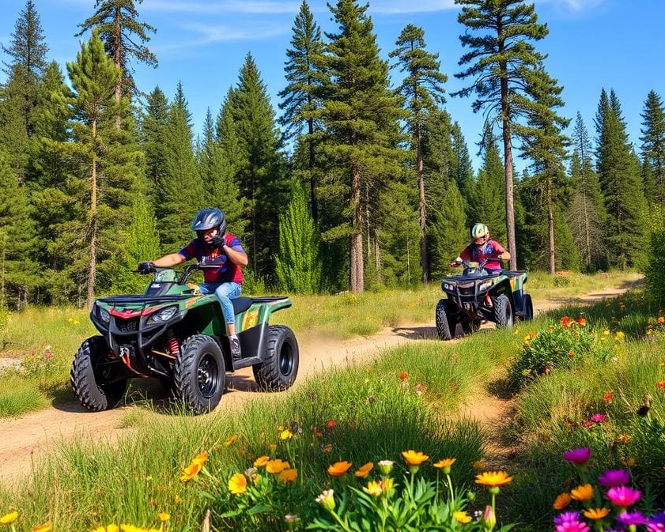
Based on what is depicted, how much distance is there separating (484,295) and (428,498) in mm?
8332

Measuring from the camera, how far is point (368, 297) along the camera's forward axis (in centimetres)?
2083

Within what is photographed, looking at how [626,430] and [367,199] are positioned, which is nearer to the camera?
[626,430]

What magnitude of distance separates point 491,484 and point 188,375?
3.87 m

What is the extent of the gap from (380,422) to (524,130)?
2652cm

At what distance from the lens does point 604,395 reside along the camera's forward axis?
4027 mm

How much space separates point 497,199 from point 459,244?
15013mm

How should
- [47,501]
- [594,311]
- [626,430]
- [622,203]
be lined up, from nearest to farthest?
[47,501]
[626,430]
[594,311]
[622,203]

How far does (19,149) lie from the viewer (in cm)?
4191

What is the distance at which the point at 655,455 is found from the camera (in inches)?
105

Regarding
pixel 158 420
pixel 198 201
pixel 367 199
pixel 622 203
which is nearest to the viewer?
pixel 158 420

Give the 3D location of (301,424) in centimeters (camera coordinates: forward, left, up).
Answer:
(371, 22, -113)

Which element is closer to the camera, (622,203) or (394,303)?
(394,303)

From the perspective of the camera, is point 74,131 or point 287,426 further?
point 74,131

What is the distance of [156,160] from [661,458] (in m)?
53.6

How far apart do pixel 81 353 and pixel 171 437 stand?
277cm

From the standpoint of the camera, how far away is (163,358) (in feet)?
17.9

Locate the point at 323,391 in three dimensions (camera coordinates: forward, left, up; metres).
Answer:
(4.74, 0.08, -1.15)

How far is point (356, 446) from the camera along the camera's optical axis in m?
3.11

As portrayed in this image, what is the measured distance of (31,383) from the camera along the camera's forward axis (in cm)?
685

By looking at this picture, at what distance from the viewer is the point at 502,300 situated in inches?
382

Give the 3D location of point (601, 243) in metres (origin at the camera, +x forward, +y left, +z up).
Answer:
(57.57, -29.82, 2.47)

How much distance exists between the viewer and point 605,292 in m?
23.4
